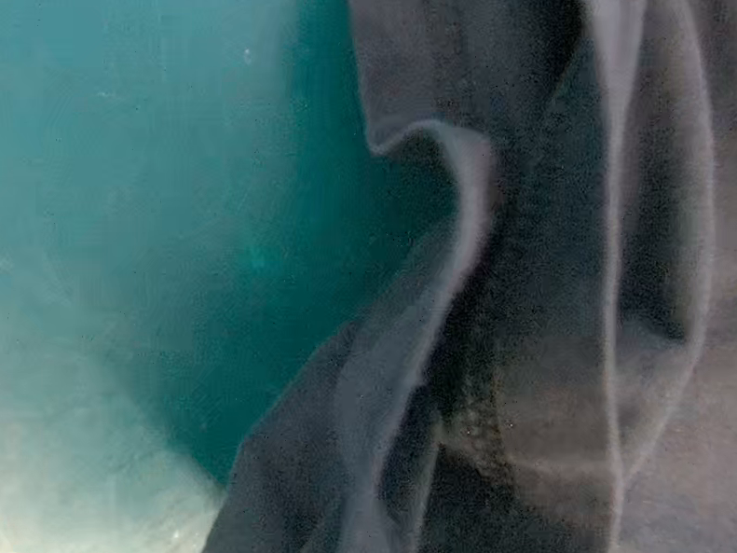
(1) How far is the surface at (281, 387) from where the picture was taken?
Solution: Approximately 15.5 centimetres.
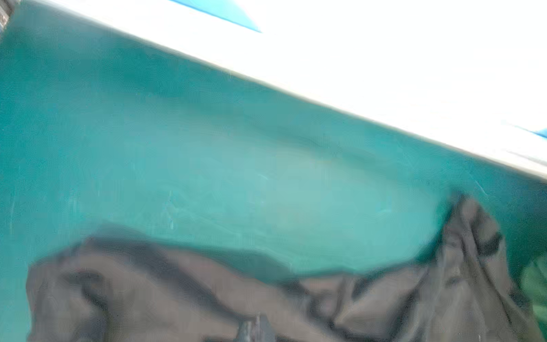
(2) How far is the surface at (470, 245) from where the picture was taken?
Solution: Approximately 36.1 centimetres.
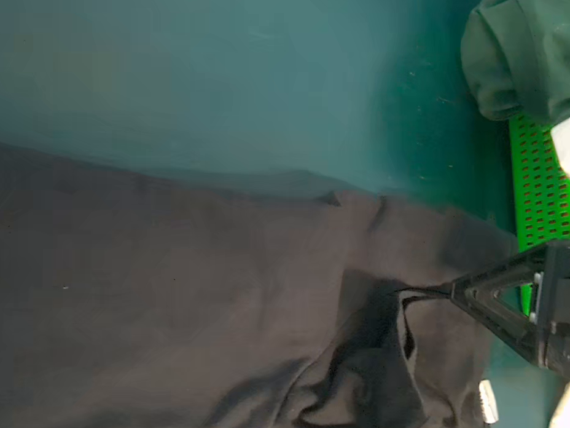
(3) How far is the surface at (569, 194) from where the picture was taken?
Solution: Approximately 29.8 centimetres.
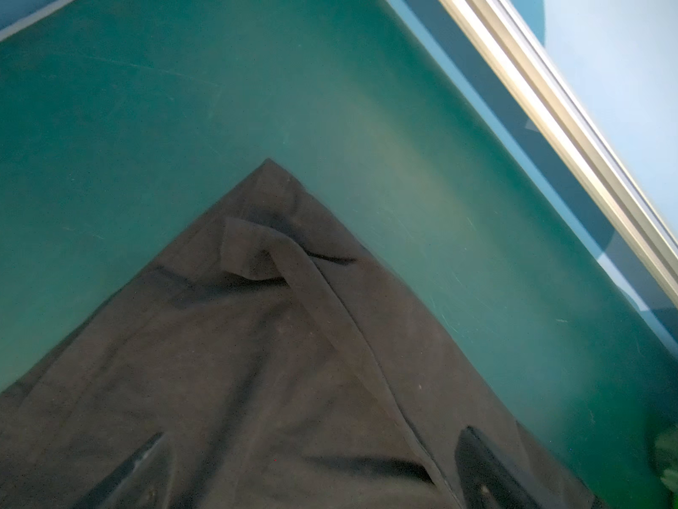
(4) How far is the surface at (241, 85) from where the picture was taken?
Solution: Approximately 25.1 centimetres.
